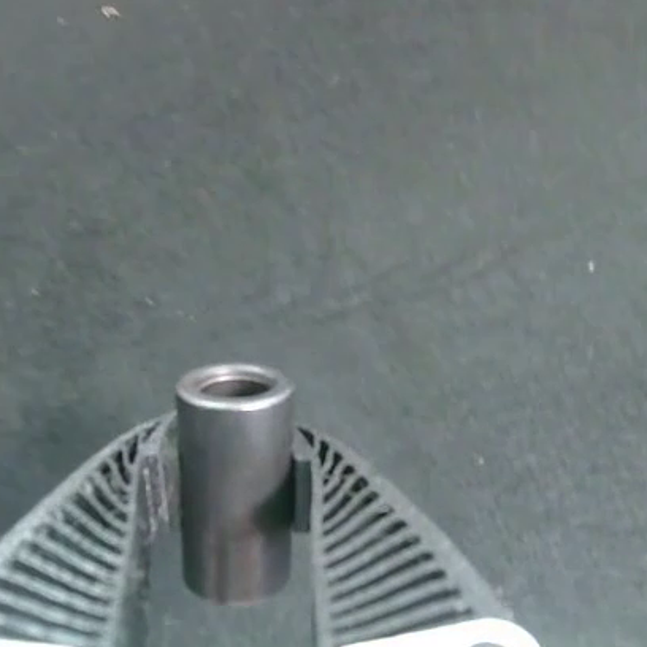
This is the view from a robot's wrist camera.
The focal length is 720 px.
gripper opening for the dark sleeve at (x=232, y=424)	1.9 cm
